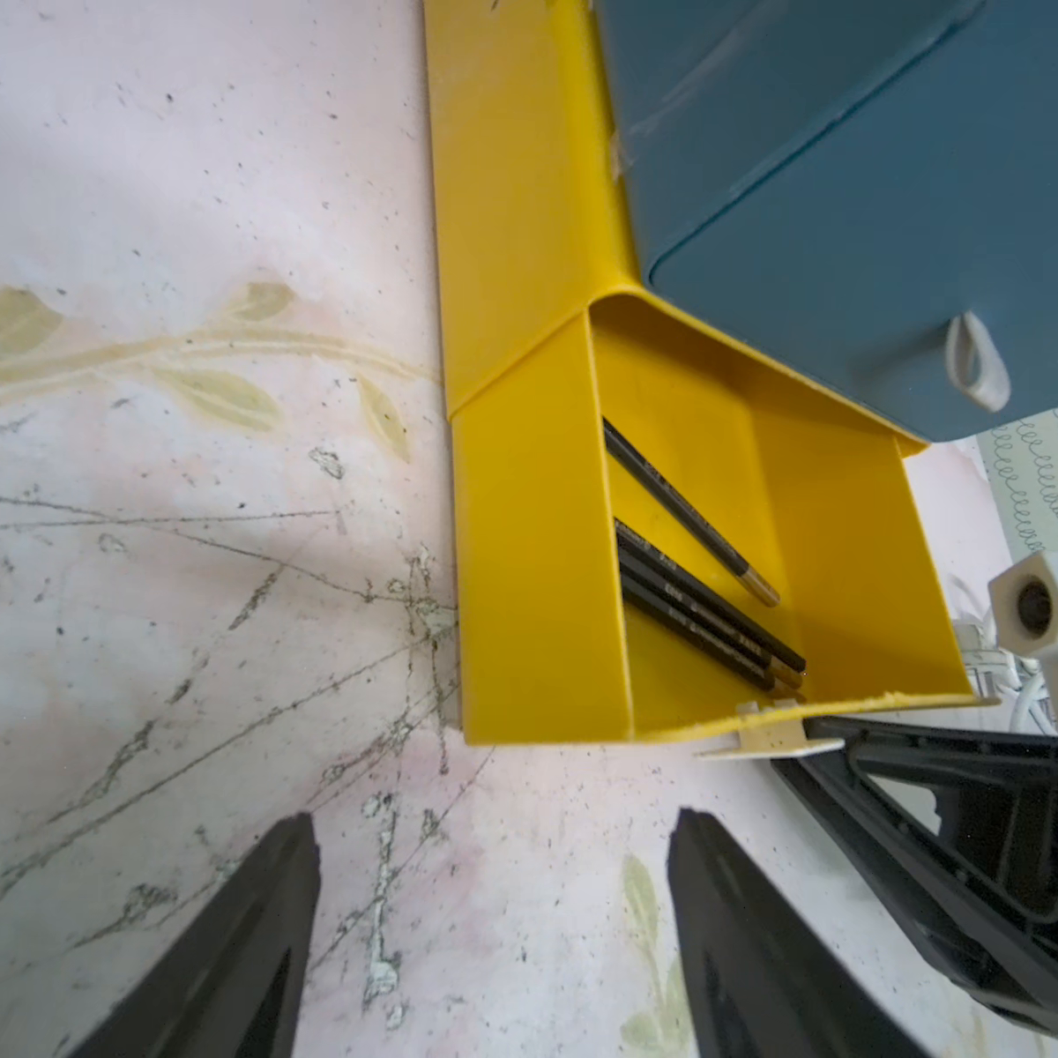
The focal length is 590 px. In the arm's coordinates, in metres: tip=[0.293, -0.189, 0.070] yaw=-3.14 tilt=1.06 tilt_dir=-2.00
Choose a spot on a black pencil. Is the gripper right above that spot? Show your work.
Black pencil: pixel (622, 446)
Spot straight below the gripper: (350, 842)
Offset right in the picture: about 0.088 m
Offset up in the picture: about 0.123 m
Picture right, in the arm's axes = (cos(yaw), sin(yaw)) = (cos(-3.14), sin(-3.14)) = (-1.000, -0.002)
Picture up, in the arm's axes = (-sin(yaw), cos(yaw)) = (0.002, -1.000)
Move = offset right * picture right + offset up * picture up = 0.088 * (-1.000, -0.002) + 0.123 * (0.002, -1.000) = (-0.088, -0.123) m
Goal = tip + move = (0.293, -0.189) + (-0.088, -0.123) = (0.205, -0.312) m
Distance to move = sqrt((-0.088)^2 + (-0.123)^2) = 0.151 m
Lined up (within 0.02 m)? 0.151 >= 0.02, so no
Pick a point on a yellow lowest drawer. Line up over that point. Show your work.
Yellow lowest drawer: pixel (569, 346)
Spot straight below the gripper: (350, 842)
Offset right in the picture: about 0.015 m
Offset up in the picture: about 0.098 m
Picture right, in the arm's axes = (cos(yaw), sin(yaw)) = (cos(-3.14), sin(-3.14)) = (-1.000, -0.002)
Picture up, in the arm's axes = (-sin(yaw), cos(yaw)) = (0.002, -1.000)
Move = offset right * picture right + offset up * picture up = 0.015 * (-1.000, -0.002) + 0.098 * (0.002, -1.000) = (-0.015, -0.098) m
Goal = tip + move = (0.293, -0.189) + (-0.015, -0.098) = (0.278, -0.287) m
Distance to move = sqrt((-0.015)^2 + (-0.098)^2) = 0.099 m
Lined up already (within 0.02 m)? 0.099 >= 0.02, so no
